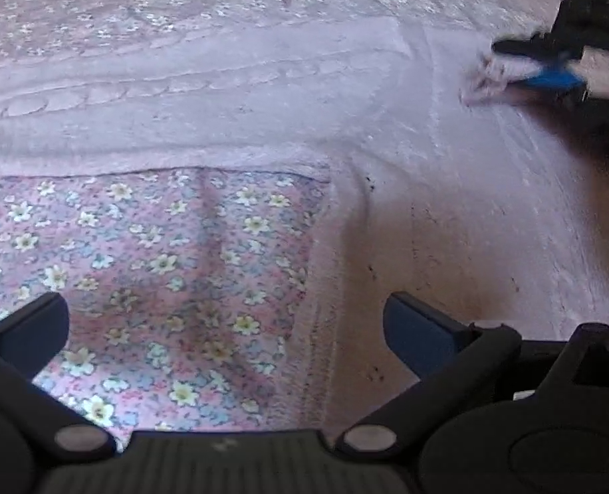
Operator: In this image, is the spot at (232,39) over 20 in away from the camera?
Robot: No
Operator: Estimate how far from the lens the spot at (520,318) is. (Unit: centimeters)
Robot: 21.0 cm
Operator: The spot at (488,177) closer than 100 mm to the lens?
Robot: No
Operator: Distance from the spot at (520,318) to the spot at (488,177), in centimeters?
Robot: 9.0 cm
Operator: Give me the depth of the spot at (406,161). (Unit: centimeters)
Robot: 26.1 cm
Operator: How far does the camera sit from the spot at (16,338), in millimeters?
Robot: 97 mm
